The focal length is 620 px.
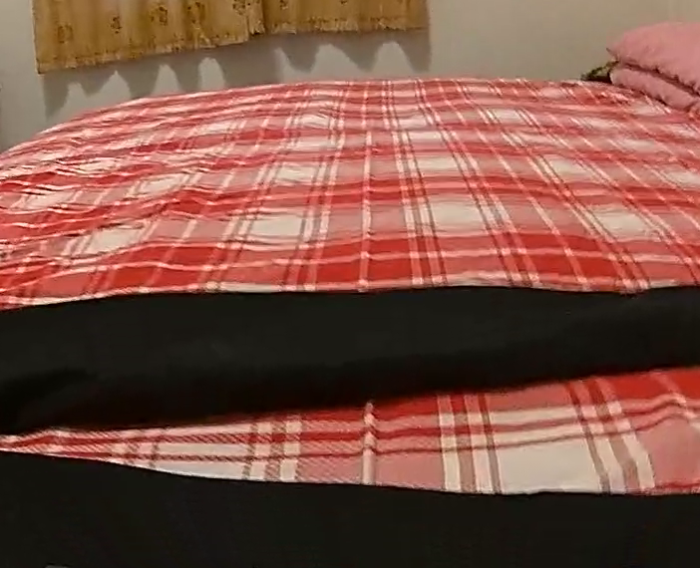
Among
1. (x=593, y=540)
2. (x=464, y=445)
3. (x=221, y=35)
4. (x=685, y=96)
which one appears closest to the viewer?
(x=593, y=540)

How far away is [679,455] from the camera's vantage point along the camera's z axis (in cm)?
24.7

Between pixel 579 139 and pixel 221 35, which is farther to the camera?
pixel 221 35

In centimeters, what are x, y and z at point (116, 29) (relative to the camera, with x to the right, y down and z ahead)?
(-89.4, -103.7, 215.2)

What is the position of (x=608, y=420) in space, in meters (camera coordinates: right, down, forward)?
(0.130, 0.064, 0.282)

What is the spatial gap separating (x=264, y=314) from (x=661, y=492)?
256 mm

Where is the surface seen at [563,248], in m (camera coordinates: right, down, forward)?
(0.175, -0.033, 0.486)

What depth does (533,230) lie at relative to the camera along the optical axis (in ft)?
1.710

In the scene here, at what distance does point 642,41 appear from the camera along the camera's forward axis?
1.325 meters

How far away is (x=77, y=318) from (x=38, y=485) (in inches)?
6.52

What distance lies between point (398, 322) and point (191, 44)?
7.035ft

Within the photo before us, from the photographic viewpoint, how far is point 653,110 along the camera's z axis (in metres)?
1.108

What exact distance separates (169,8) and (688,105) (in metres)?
1.828

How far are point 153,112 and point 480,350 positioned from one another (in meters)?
1.160

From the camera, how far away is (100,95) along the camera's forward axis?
7.593 feet

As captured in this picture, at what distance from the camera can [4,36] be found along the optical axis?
2183mm

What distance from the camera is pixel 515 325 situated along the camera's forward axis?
0.353m

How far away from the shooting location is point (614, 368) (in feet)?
1.063

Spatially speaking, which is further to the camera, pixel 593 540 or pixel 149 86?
pixel 149 86

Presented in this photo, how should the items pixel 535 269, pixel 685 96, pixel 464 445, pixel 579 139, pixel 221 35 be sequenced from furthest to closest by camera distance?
pixel 221 35, pixel 685 96, pixel 579 139, pixel 535 269, pixel 464 445

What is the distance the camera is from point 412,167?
0.703 meters

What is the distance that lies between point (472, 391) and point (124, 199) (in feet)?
1.668
